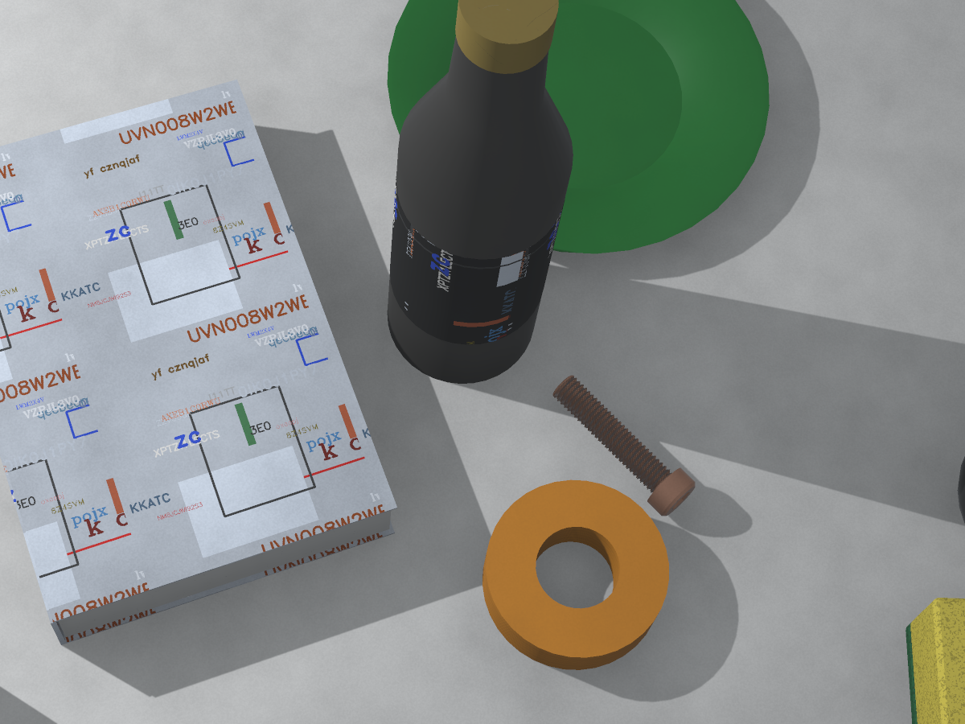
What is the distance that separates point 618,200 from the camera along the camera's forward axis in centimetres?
82.0

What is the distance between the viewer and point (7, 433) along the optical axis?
0.74 meters

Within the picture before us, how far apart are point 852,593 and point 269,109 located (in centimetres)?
31.2

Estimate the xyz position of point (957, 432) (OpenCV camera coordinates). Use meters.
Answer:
(0.192, 0.028, 0.801)

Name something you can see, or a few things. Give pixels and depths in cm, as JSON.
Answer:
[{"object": "bottle", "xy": [478, 197], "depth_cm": 65.6}, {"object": "bolt", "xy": [626, 447], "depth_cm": 77.3}]

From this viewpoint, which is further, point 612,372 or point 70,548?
point 612,372

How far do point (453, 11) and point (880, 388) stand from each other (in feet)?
0.79

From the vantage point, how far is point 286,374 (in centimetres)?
75.5

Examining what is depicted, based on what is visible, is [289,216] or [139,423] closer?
[139,423]

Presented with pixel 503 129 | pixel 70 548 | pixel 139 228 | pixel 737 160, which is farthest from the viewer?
pixel 737 160

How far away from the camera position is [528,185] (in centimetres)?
65.7

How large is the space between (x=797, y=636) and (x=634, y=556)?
0.237 feet

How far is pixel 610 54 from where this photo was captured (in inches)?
33.58

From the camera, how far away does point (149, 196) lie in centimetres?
78.0

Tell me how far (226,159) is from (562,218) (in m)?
0.14

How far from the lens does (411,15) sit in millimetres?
840

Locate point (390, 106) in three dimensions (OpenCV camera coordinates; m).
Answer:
(-0.039, -0.108, 0.840)

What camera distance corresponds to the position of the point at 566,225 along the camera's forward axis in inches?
31.89
